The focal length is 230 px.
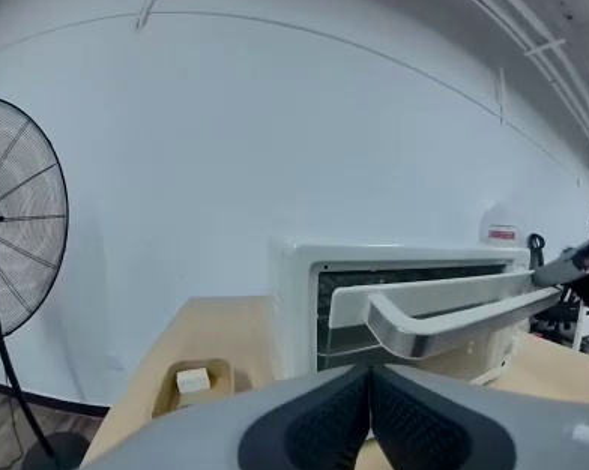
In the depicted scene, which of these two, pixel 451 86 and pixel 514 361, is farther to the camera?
pixel 451 86

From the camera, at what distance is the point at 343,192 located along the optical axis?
44.48 inches

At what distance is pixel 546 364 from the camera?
0.253 m

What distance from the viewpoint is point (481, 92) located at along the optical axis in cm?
130.1

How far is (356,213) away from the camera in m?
1.144

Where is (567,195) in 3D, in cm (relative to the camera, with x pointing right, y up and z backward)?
(348.8, 66.1, -159.8)

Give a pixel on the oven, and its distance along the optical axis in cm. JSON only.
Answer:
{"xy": [337, 280], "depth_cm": 20.6}

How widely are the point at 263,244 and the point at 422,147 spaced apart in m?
1.087

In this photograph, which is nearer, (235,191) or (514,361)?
(514,361)

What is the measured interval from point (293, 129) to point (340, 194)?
0.390 meters

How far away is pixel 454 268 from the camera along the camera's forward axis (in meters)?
0.232

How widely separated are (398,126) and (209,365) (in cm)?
139.8

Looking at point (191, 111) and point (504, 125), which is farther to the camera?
point (504, 125)

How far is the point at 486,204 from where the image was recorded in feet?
4.287

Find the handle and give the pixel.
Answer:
[466,316]

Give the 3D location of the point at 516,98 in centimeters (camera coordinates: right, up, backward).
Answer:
(204.4, 148.6, -138.2)

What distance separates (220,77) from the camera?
40.36 inches

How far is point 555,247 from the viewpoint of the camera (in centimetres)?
155.0

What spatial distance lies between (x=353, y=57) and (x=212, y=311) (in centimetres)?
145.5
